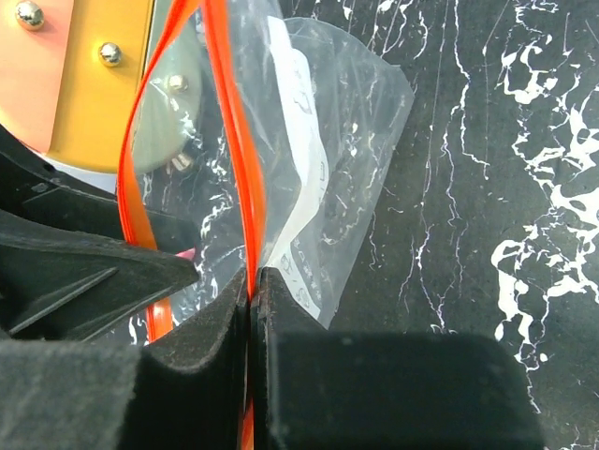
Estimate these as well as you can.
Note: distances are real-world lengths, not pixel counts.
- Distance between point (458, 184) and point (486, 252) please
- 5.2 centimeters.
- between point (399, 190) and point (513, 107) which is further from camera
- Point (399, 190).
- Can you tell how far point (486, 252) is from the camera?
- 28.0 centimeters.
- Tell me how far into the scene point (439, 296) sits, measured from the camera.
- 29.5 centimeters.
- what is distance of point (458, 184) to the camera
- 29.7 centimeters.
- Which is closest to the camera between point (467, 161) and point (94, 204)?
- Point (94, 204).
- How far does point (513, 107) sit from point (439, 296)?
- 13.9 centimeters.
